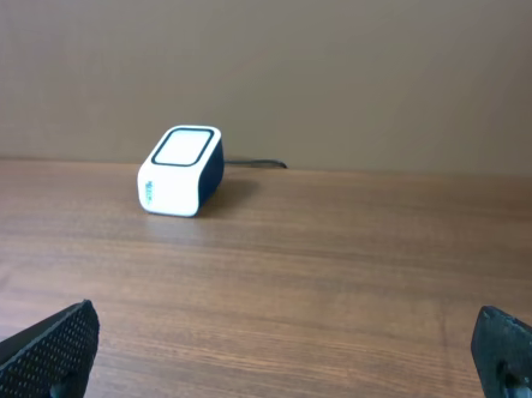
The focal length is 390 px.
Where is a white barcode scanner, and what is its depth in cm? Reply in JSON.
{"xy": [181, 169], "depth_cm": 50.1}
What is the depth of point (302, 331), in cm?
33.0
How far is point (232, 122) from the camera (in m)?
0.628
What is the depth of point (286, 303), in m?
0.361
